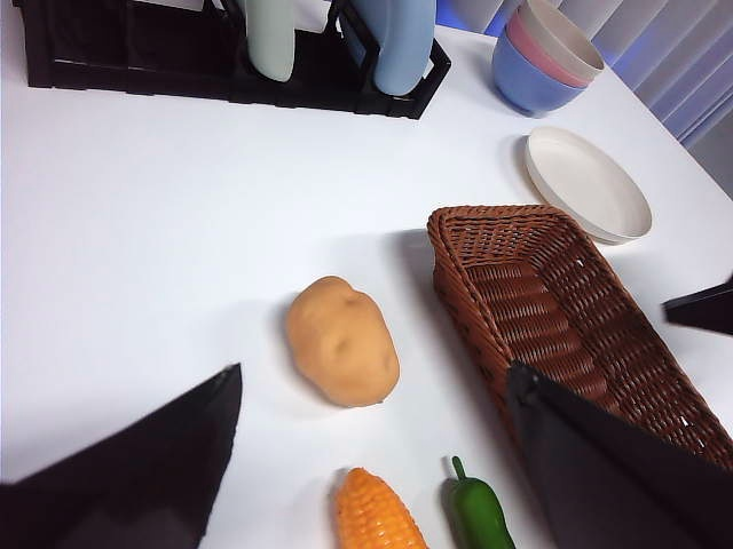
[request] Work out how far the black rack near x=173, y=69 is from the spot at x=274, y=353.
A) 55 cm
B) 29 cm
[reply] B)
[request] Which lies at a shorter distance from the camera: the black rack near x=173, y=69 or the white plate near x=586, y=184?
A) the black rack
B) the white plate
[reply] A)
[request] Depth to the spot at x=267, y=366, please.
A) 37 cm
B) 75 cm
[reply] A)
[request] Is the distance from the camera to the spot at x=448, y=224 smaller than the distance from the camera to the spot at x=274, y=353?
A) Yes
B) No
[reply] B)
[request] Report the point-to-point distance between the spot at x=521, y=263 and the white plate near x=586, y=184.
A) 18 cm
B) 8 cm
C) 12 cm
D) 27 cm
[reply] D)
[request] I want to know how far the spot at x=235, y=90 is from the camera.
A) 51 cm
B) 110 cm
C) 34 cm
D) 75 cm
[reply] A)
